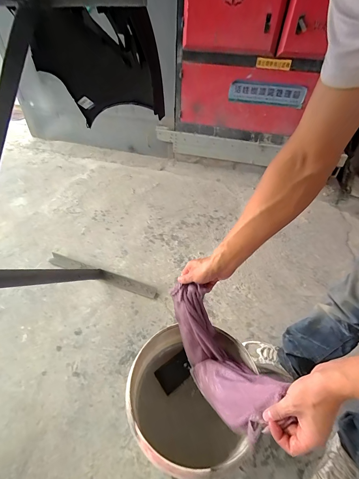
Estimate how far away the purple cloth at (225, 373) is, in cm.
54.1
